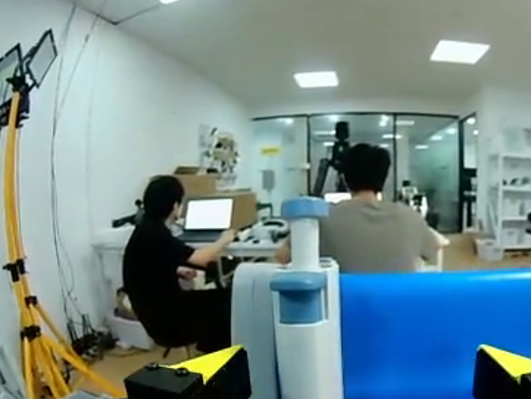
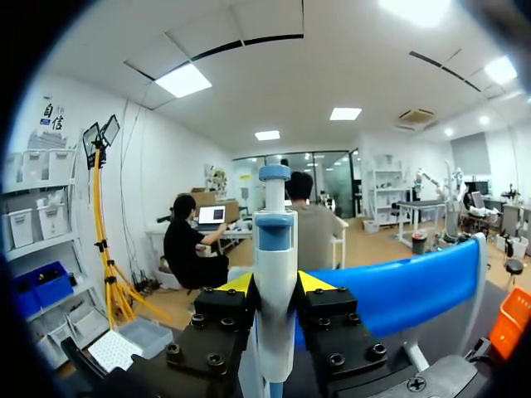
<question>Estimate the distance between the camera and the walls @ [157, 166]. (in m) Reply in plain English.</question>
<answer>That's 2.35 m.</answer>
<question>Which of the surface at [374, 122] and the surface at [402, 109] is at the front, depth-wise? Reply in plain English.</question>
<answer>I'd say the surface at [402, 109].</answer>
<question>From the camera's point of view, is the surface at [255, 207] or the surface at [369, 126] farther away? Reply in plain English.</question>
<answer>The surface at [255, 207] is the farther one.</answer>
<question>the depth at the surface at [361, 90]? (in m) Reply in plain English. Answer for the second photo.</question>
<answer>The camera is 2.11 m from the surface at [361, 90].</answer>
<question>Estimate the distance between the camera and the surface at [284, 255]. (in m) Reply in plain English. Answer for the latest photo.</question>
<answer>The surface at [284, 255] sits about 0.09 m away.</answer>
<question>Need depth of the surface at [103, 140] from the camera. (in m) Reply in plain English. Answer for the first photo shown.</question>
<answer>It's roughly 2.49 m from the lens.</answer>
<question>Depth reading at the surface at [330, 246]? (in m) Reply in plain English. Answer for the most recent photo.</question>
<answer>1.14 m.</answer>
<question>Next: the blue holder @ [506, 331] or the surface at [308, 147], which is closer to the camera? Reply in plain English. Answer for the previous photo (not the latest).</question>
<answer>The blue holder @ [506, 331] is closest.</answer>
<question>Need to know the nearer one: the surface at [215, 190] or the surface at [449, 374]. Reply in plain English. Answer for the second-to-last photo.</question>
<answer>The surface at [449, 374] is the nearer one.</answer>
